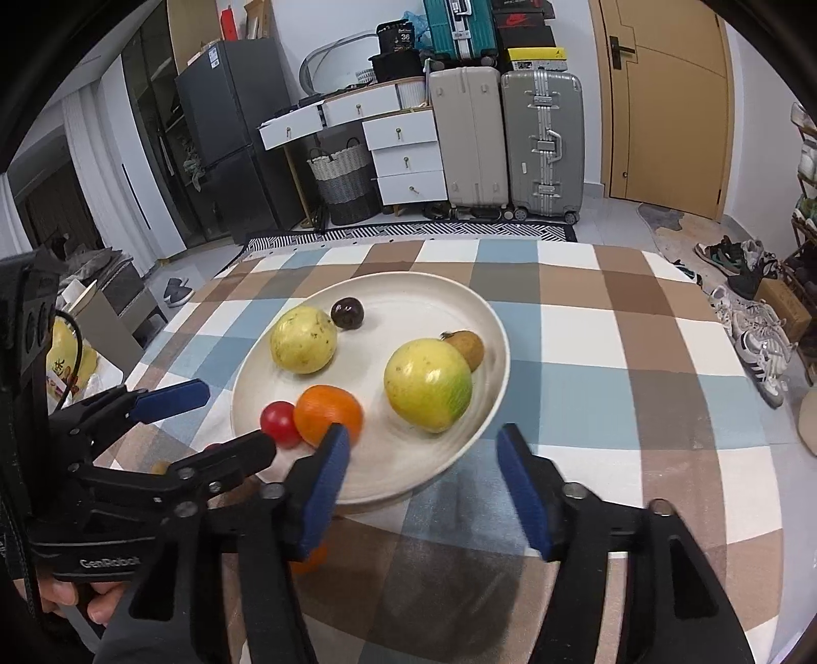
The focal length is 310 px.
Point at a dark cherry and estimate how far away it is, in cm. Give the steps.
Position in the image: (347, 312)
Edge pixels: (347, 297), (347, 329)
Span in the image = 329 − 297 = 32 px
True span ≈ 2.6 cm
Depth = focal length × true span ÷ span in the image = 310 × 2.6 ÷ 32 = 25.2 cm
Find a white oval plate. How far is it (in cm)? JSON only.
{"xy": [395, 457], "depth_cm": 17.4}
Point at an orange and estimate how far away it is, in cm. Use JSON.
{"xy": [325, 404], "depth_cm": 16.5}
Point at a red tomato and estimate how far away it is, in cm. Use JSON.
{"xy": [276, 418], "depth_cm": 17.4}
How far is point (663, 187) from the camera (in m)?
1.287
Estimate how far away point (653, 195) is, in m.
1.361
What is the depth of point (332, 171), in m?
1.384
